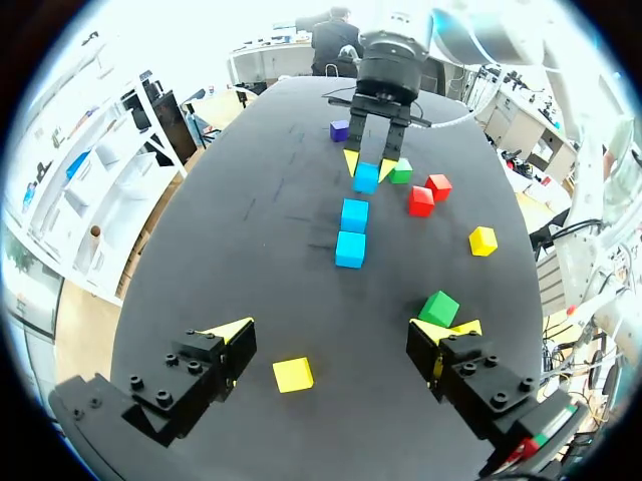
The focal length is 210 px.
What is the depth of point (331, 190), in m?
0.30
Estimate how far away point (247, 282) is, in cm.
23.8
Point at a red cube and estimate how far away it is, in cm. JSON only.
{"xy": [422, 202], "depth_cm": 25.8}
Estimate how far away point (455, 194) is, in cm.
30.8
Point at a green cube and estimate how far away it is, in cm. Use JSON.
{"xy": [439, 308], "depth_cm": 19.3}
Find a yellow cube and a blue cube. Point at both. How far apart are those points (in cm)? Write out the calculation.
Yellow cube: at (293, 375), depth ≈ 16.4 cm
Blue cube: at (351, 245), depth ≈ 22.8 cm
Offset in the image plane ≈ 13.2 cm
Depth offset = 22.8 − 16.4 = 6.4 cm
Distance = √(offset in the image plane² + depth offset²) = √(13.2² + 6.4²) = 14.7 cm
